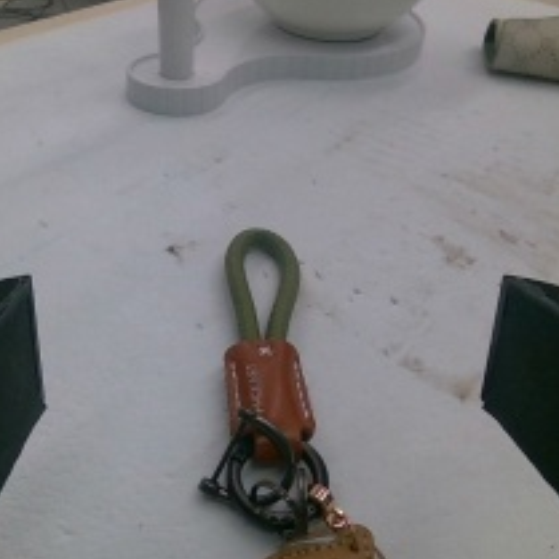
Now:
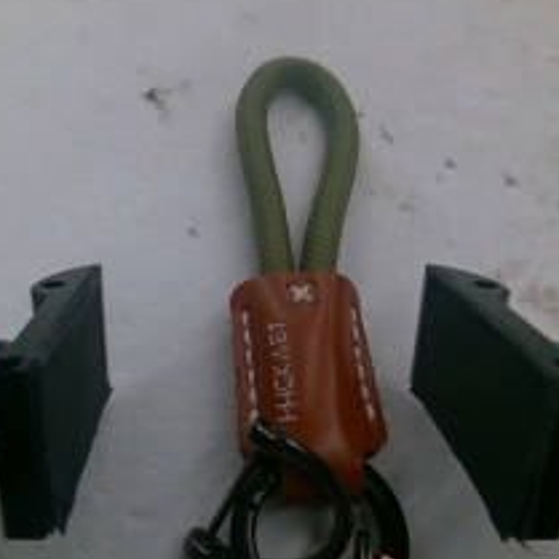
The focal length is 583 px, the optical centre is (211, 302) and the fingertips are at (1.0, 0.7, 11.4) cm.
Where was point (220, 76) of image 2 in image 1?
[214, 238]
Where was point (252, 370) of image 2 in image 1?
[238, 392]
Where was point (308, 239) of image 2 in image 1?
[270, 325]
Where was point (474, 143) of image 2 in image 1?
[372, 279]
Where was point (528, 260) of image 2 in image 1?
[403, 344]
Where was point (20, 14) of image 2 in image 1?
[85, 200]
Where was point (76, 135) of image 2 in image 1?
[124, 270]
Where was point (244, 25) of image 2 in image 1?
[228, 210]
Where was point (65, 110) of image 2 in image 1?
[117, 257]
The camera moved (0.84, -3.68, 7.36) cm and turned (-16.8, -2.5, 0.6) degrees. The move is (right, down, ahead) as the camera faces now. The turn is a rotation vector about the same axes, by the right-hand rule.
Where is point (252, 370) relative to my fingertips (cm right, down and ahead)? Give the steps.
Match in image 1: (238, 392)
Lens distortion: small
Corrected for the turn = (238, 392) rotated by (16.8, 2.5, -0.6) degrees = (264, 219)
Disparity in y = 219 - 370 = -151 px
Pixels from centre = 219 - 302 = -83 px
Depth = (focal length * move down - pixels from centre * move ahead) / disparity = (583 * (-3.68) - (-83) * 7.36) / (-151) = (-2145.44 - (-610.88)) / (-151) = -1534.56 / (-151) = 10.2 cm
Right of the camera = (x - centre x) * depth / focal length = (252 - 211) * 10.2 / 583 = 0.7 cm
Down from the camera = (y - centre y) * depth / focal length = (370 - 302) * 10.2 / 583 = 1.2 cm
From the fingertips = (right, down, depth) - fingertips = (0.7, 1.2, 10.2) - (1.0, 0.7, 11.4) = (-0.3, 0.5, -1.2) cm
Is that point where the fingertips would close? yes
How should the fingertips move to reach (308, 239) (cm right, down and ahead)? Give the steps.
Match in image 1: (270, 325)
Lens distortion: small
Corrected for the turn = (270, 325) rotated by (16.8, 2.5, -0.6) degrees = (298, 150)
Disparity in y = 150 - 239 = -89 px
Pixels from centre = 150 - 302 = -152 px
Depth = (focal length * move down - pixels from centre * move ahead) / disparity = (583 * (-3.68) - (-152) * 7.36) / (-89) = (-2145.44 - (-1118.72)) / (-89) = -1026.72 / (-89) = 11.5 cm
Right of the camera = (x - centre x) * depth / focal length = (308 - 211) * 11.5 / 583 = 1.9 cm
Down from the camera = (y - centre y) * depth / focal length = (239 - 302) * 11.5 / 583 = -1.2 cm
From the fingertips = (right, down, depth) - fingertips = (1.9, -1.2, 11.5) - (1.0, 0.7, 11.4) = (0.9, -1.9, 0.1) cm
Is that point where the fingertips would close? no
